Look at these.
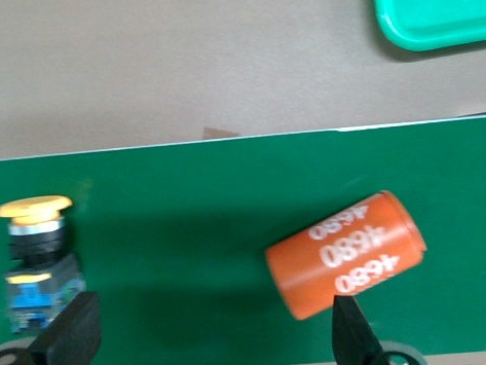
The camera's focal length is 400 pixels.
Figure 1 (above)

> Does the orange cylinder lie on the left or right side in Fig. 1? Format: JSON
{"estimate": "right"}
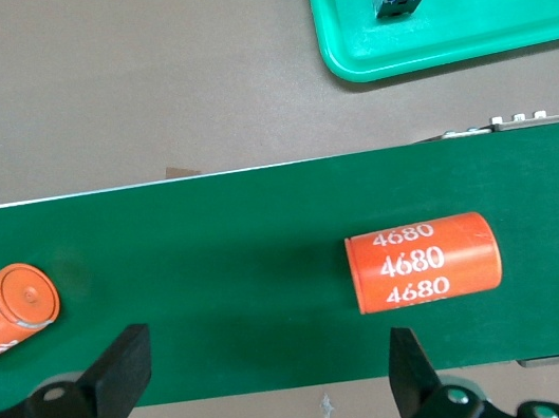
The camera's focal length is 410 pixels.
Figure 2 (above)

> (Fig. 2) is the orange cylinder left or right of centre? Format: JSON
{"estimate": "right"}
